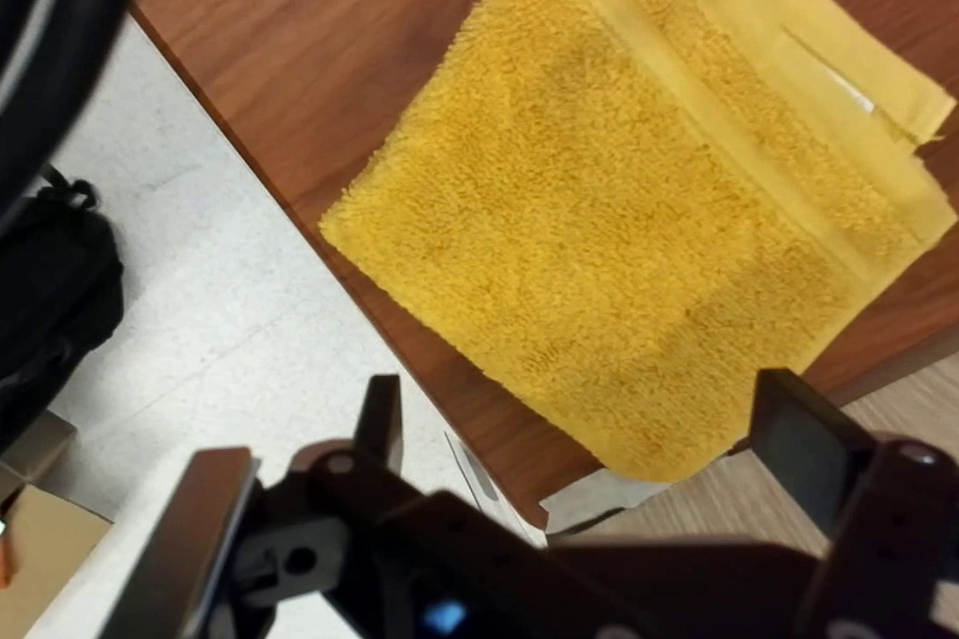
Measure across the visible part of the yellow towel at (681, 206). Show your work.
Real size ~ 17.5 cm
Edge pixels: (460, 34), (839, 330)
Size in the image = sqrt((839 - 460)**2 + (330 - 34)**2) = 481 px
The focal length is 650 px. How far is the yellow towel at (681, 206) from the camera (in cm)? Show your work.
Depth = focal length * real size / size in the image = 650 * 17.5 / 481 = 23.6 cm
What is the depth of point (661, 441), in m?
0.271
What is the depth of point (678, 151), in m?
0.228
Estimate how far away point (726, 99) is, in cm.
22.1
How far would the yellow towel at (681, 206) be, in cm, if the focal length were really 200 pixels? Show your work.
Depth = focal length * real size / size in the image = 200 * 17.5 / 481 = 7.3 cm
